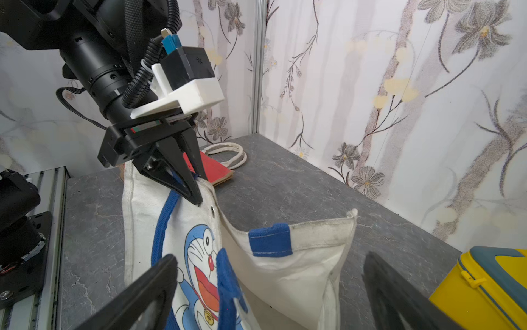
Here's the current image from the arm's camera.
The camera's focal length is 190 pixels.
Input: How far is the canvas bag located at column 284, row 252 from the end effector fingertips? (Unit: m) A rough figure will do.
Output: 0.10m.
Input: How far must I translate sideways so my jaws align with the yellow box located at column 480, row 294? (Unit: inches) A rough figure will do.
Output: Right: 11in.
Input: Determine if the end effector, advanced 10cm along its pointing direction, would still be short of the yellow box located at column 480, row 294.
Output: Nope.
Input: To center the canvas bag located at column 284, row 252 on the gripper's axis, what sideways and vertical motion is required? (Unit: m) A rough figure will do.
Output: Right: 0.02m, down: 0.08m.
